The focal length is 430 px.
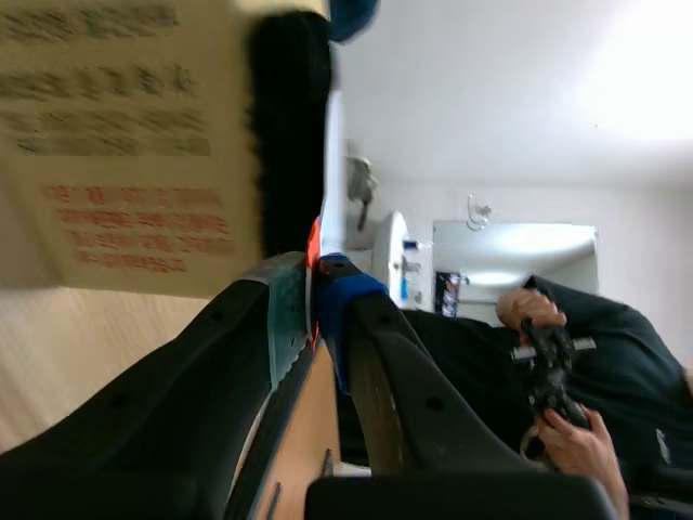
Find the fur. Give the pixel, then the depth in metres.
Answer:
[290,130], 0.123 metres

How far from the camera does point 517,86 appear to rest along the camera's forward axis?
59.84 inches

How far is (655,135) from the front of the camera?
170.2 centimetres

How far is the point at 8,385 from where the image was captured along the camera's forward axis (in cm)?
16.3

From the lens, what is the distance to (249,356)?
0.090m

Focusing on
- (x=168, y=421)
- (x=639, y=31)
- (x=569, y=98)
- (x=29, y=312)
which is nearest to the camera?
(x=168, y=421)

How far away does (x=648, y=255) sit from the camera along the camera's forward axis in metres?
2.194

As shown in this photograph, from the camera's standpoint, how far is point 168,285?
0.525ft

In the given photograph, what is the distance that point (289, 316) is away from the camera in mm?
111

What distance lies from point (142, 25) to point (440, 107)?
1747 millimetres

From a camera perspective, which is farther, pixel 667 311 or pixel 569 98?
pixel 667 311

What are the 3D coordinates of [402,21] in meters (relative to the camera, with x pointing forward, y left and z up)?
(1.279, -0.149, 0.719)

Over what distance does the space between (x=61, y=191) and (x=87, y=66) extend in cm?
5.0

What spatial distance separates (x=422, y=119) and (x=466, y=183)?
0.731 m

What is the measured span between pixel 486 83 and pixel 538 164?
0.726 metres

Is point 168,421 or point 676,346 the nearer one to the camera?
point 168,421

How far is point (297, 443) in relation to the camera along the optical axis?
0.535m

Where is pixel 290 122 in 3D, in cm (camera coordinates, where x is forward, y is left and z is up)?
(12.2, 1.8, 3.9)
